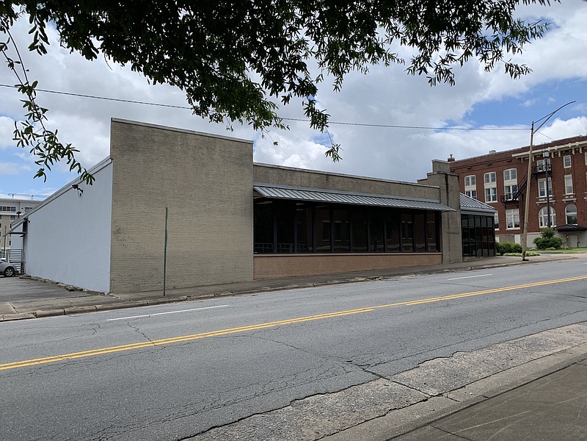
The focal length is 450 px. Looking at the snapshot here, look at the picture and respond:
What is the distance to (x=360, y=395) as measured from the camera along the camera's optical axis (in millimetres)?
5117

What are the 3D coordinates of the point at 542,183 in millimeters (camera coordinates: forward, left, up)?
(58844, -32565, 4844)

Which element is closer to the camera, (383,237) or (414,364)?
(414,364)

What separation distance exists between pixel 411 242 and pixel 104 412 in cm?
2452

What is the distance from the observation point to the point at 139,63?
467 cm

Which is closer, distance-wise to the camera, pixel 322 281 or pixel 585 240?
pixel 322 281

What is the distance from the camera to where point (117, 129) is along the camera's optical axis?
16609 mm

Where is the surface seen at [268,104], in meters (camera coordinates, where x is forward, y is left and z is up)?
(5.62, 0.31, 1.45)

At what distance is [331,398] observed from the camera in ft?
16.5

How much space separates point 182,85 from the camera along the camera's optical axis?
16.4 ft

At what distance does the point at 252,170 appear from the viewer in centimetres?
2027

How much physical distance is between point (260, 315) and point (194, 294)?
612 cm

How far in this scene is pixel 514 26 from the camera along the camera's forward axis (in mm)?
4418

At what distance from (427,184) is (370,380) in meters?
25.6

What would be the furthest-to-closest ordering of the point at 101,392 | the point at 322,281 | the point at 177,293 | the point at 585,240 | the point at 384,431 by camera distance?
the point at 585,240 → the point at 322,281 → the point at 177,293 → the point at 101,392 → the point at 384,431

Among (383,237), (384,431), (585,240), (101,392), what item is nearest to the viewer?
(384,431)

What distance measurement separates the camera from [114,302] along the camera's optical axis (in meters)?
14.2

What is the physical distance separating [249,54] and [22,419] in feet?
14.4

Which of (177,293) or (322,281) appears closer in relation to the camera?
(177,293)

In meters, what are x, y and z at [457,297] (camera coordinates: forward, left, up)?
(12.47, -4.54, -2.12)

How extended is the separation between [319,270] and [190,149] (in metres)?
8.68

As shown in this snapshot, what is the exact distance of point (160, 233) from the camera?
57.6ft

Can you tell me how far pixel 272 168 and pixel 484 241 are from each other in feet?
61.1
